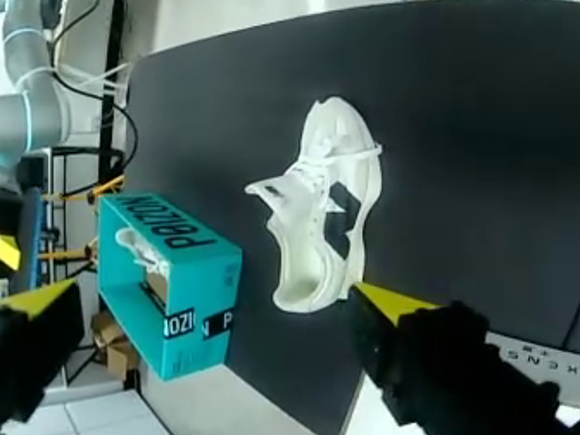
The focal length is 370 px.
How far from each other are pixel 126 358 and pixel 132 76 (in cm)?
268.8

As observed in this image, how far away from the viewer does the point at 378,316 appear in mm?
94

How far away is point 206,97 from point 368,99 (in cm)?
40.3

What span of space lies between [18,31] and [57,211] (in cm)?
294.4

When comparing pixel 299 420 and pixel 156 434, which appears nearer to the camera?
pixel 299 420

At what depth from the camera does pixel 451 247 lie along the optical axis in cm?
41.9

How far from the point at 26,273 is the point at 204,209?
509 millimetres

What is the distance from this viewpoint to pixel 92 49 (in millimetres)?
2762

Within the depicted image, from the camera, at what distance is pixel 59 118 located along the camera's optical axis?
49.1cm

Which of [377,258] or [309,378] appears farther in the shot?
[309,378]

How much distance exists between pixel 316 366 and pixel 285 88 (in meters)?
0.469

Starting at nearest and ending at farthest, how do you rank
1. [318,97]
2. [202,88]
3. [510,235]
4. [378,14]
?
1. [510,235]
2. [378,14]
3. [318,97]
4. [202,88]

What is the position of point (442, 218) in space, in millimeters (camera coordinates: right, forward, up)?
(191, 424, -7)

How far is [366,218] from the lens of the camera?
1.643 feet

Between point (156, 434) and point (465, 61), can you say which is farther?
point (156, 434)

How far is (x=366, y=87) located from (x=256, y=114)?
0.232 m

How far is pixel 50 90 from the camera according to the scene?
0.475m

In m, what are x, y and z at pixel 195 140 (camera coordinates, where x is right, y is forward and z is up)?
(-0.209, 0.780, 0.171)

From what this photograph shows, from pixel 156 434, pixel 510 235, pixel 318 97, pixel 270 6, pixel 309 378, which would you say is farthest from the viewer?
pixel 156 434

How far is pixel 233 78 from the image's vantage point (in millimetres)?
668

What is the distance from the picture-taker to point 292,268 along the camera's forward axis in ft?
1.626

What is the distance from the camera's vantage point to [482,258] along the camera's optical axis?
391 mm

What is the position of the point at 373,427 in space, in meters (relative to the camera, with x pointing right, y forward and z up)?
(0.145, 0.485, -0.324)
